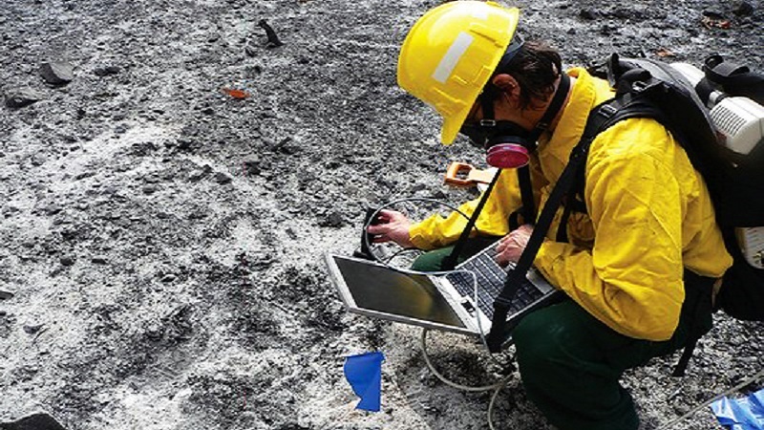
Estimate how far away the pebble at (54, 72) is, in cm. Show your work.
Opposite edges: (39, 73), (73, 73)
Actual size ≈ 24.7 cm
Size in pixels = 73 − 39 = 34 px
Focal length ≈ 820 px
Distance = focal length × actual size / size in pixels = 820 × 24.7 / 34 = 595.7 cm
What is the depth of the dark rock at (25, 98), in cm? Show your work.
Opposite edges: (4, 104), (41, 94)
Actual size ≈ 26.1 cm
Size in pixels = √((41 − 4)² + (104 − 94)²) = 38 px
Distance = focal length × actual size / size in pixels = 820 × 26.1 / 38 = 563.2 cm
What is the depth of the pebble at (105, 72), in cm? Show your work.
Opposite edges: (93, 73), (121, 68)
Actual size ≈ 20.4 cm
Size in pixels = √((121 − 93)² + (73 − 68)²) = 28 px
Distance = focal length × actual size / size in pixels = 820 × 20.4 / 28 = 597.4 cm
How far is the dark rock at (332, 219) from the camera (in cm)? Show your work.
Opposite edges: (322, 222), (344, 222)
Actual size ≈ 12.3 cm
Size in pixels = 344 − 322 = 22 px
Distance = focal length × actual size / size in pixels = 820 × 12.3 / 22 = 458.5 cm
